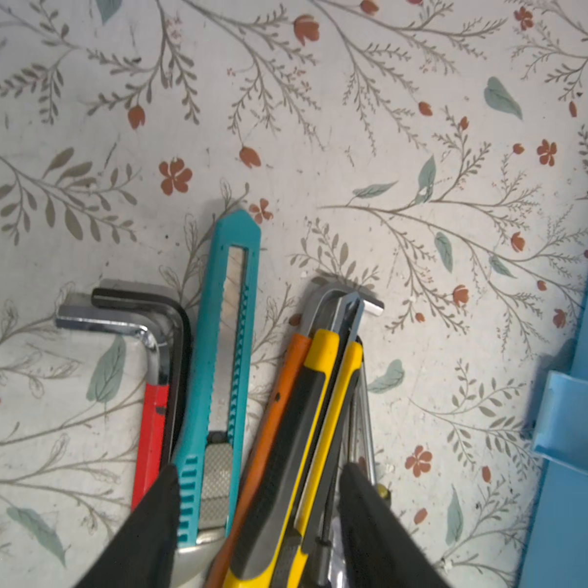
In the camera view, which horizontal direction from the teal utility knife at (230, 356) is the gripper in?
right
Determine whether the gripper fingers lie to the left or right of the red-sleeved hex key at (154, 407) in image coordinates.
right
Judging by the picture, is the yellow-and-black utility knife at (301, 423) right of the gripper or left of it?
right
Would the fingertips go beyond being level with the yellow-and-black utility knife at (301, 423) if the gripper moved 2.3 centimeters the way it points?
no
